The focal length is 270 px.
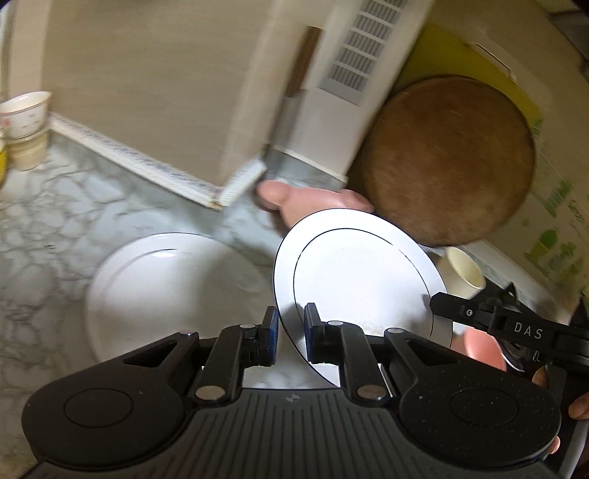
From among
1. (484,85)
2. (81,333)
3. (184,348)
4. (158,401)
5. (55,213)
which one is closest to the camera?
(158,401)

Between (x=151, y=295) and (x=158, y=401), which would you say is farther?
(x=151, y=295)

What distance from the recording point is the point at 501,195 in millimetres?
443

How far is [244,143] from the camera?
0.341 meters

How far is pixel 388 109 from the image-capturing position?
40.5 centimetres

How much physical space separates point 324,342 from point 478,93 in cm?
48.5

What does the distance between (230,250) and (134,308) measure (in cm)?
13.0

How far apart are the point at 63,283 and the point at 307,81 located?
1.597 feet

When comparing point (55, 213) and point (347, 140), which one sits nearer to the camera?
point (55, 213)

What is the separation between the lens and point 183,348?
0.260ft

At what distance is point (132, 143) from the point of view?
1.076 feet

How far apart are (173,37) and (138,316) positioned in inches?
12.12

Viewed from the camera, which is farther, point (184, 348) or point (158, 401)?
point (184, 348)

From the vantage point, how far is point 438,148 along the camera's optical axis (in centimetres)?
42.6

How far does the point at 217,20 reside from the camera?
0.673 feet

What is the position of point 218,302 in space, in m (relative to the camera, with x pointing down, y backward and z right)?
(0.061, -0.286, -0.078)

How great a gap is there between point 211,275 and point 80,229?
20.1cm

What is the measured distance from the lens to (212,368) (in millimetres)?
69

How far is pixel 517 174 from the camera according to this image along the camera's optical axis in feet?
1.318

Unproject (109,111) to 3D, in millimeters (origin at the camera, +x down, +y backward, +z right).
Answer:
(-196, -304, -266)

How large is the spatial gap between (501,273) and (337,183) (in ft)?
1.991

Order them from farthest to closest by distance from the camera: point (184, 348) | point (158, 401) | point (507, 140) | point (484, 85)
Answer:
point (507, 140) → point (484, 85) → point (184, 348) → point (158, 401)

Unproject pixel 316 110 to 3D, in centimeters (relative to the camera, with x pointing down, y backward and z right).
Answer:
(-24.7, -46.3, 4.6)
